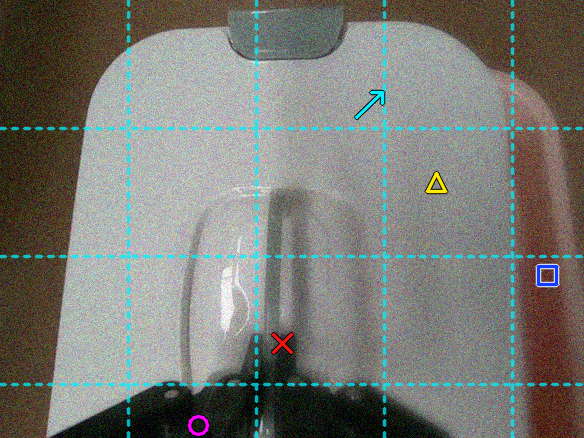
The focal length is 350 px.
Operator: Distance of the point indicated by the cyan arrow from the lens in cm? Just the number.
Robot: 20.2
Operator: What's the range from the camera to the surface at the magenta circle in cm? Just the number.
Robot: 8.9
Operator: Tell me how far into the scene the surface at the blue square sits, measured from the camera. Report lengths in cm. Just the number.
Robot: 26.1
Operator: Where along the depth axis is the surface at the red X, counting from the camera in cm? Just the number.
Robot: 14.9
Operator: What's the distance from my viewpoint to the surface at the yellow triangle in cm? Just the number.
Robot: 19.0
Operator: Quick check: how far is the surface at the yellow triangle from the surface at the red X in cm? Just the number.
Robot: 11.7
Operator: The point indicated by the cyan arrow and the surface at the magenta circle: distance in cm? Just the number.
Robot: 18.5
